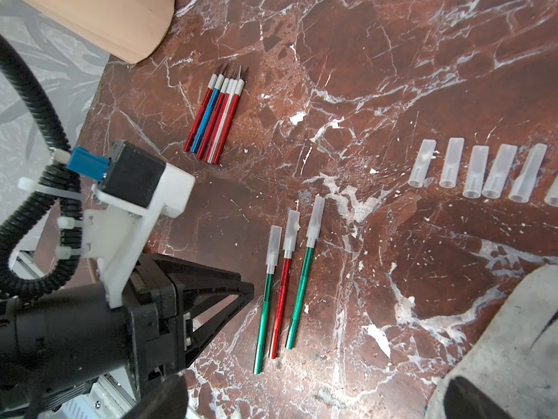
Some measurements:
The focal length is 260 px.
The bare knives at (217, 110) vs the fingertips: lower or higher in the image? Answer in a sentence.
In the image, the bare knives at (217, 110) appears higher than the fingertips.

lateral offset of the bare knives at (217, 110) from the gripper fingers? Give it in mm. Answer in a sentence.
Laterally, the bare knives at (217, 110) lies away from the gripper tips by 139 mm to the left.

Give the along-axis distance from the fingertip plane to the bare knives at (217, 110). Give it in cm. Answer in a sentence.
The remaining forward travel before the fingers are even with the bare knives at (217, 110) is 34.4 cm.

